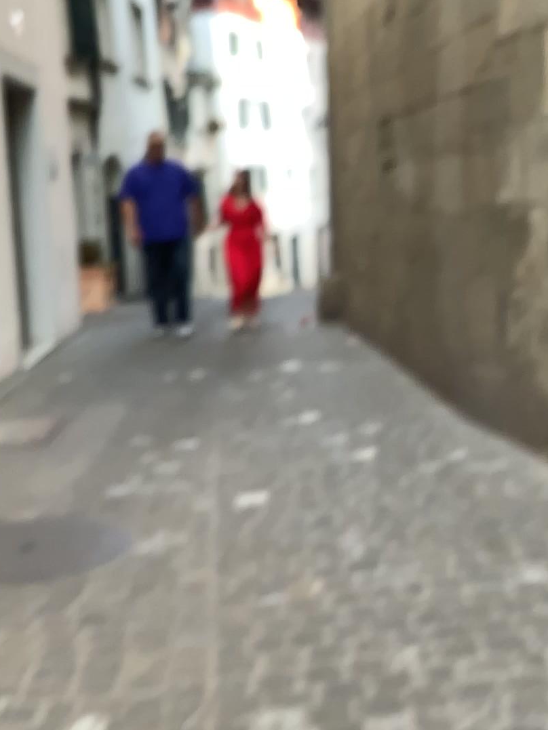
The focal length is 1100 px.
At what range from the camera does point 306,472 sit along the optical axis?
182 inches

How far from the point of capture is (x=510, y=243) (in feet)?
14.9

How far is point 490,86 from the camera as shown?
4701 mm

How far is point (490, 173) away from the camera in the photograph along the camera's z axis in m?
4.74

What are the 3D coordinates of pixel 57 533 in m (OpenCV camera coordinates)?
(-0.77, 0.60, 4.02)

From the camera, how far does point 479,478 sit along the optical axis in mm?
4232

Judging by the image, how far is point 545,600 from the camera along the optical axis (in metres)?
3.03

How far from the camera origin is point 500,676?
8.65ft

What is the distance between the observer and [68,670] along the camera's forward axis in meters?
2.91

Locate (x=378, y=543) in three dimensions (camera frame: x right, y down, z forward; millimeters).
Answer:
(342, 582, 3636)

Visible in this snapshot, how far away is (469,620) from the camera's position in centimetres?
296

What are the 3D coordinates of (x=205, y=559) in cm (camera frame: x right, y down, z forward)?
(-22, 63, 368)
